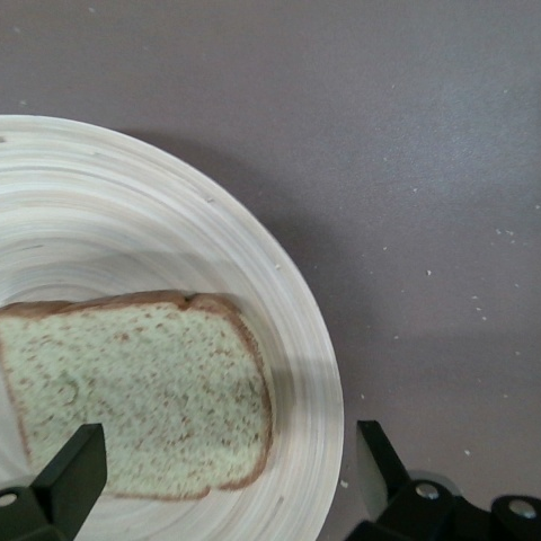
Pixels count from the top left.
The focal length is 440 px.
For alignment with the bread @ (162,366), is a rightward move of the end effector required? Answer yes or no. No
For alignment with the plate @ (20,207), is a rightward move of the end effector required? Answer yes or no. No
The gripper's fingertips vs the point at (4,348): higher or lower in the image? Lower
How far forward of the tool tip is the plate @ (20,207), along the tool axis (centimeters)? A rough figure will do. 6
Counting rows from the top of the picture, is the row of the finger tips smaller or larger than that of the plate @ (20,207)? Larger
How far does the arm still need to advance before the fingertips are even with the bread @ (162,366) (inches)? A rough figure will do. 2
